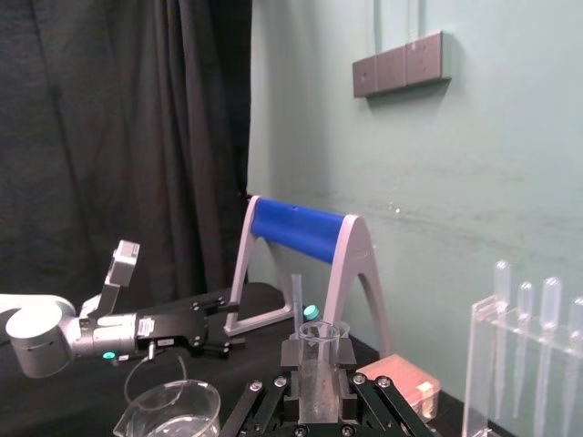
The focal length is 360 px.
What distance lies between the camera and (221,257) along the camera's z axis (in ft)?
3.50

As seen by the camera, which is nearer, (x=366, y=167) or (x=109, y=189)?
(x=366, y=167)

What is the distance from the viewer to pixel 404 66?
764 mm

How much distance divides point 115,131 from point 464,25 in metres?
1.05

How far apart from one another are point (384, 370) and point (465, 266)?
1.213 feet

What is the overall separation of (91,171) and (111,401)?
2.848 ft

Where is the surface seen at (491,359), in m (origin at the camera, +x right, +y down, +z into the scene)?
(0.233, 0.160, 0.422)

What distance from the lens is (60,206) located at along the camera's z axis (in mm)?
1161

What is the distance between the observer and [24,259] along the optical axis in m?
1.15

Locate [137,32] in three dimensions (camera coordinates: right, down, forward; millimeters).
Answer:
(-511, -622, 1149)

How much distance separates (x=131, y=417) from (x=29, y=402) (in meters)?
0.33

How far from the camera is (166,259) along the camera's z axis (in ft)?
4.12

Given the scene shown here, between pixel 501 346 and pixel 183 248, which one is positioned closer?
pixel 501 346

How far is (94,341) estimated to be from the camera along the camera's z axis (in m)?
0.47

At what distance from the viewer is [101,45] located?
112.1 cm

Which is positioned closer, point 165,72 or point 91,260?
point 165,72

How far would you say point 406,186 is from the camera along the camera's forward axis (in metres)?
0.86

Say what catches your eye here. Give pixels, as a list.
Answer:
- test tube [318, 344]
